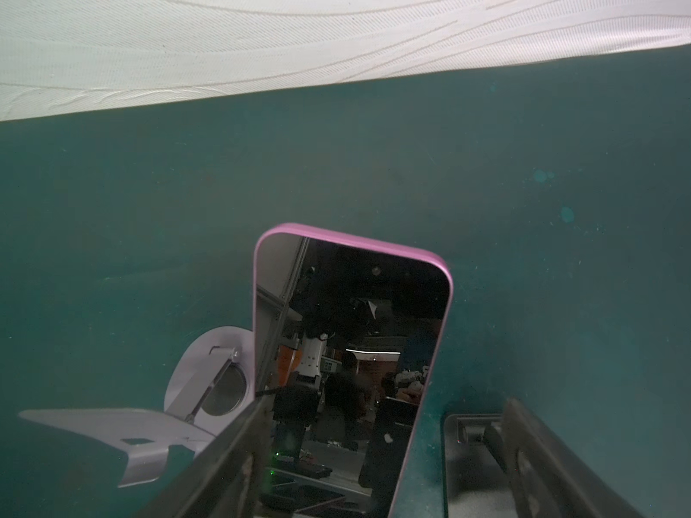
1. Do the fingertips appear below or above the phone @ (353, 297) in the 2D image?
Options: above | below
below
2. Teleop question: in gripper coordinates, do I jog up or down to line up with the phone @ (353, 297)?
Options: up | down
up
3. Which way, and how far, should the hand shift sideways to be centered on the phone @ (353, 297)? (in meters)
Left by 0.010 m.
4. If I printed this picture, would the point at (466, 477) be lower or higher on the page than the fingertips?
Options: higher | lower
lower
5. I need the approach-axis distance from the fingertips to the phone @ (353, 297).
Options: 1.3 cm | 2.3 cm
2.3 cm
